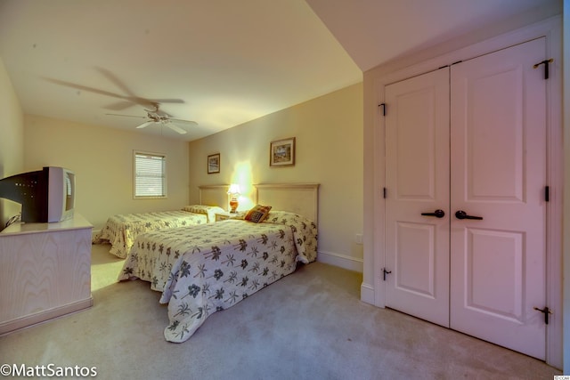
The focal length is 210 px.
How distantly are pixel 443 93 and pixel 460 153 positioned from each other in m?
0.48

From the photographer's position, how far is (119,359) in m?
1.35

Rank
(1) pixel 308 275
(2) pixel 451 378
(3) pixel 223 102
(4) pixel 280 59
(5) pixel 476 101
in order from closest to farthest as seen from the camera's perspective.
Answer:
(2) pixel 451 378, (5) pixel 476 101, (4) pixel 280 59, (1) pixel 308 275, (3) pixel 223 102

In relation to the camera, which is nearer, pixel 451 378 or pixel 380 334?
pixel 451 378

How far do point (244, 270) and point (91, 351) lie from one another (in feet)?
3.89

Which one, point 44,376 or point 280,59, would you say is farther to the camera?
point 280,59

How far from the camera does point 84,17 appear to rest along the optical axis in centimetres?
170

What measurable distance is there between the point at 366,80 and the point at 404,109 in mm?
488

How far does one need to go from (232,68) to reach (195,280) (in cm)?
225

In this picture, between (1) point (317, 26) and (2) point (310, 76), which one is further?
(2) point (310, 76)

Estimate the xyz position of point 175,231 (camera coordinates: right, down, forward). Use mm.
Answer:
(-1299, 498, 2539)

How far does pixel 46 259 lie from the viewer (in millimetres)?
1729

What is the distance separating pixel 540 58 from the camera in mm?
1324

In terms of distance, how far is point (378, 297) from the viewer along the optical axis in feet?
6.47

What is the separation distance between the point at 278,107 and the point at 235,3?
2.09 meters

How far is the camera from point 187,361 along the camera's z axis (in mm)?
1340

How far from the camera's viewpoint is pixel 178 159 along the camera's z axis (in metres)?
5.80

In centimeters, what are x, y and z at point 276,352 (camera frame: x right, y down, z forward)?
(-6, 108, 141)

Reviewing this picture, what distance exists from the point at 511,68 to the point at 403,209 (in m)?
1.17

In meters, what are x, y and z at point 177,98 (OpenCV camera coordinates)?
(-1.62, -1.38, 3.22)

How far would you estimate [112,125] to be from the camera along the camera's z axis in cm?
450

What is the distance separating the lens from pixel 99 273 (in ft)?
8.92

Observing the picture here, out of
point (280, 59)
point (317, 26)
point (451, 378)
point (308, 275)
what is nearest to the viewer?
point (451, 378)
